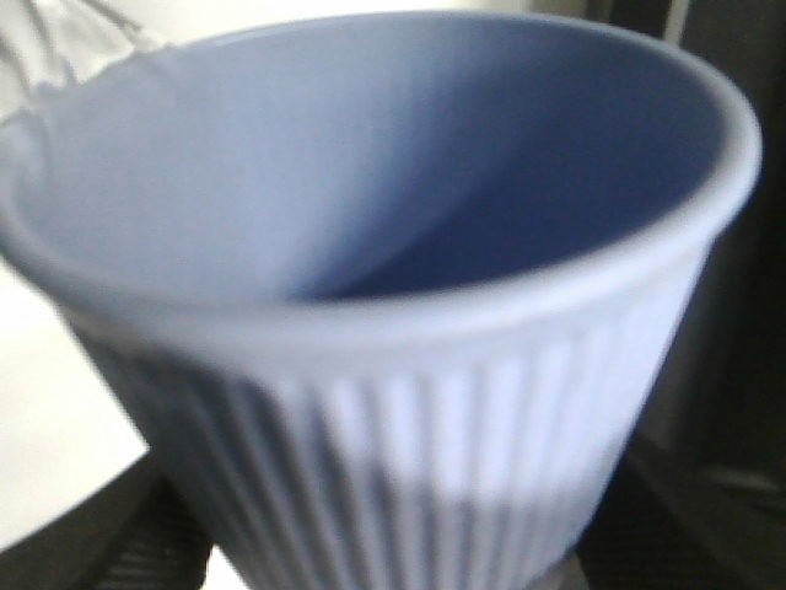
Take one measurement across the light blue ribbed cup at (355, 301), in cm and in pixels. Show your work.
Physical size ≈ 5.8 cm
Edge pixels: (55, 301), (685, 301)
Size in the image = 685 − 55 = 630 px
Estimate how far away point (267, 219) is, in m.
0.115
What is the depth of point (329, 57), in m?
0.110
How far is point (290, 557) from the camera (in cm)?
7.1
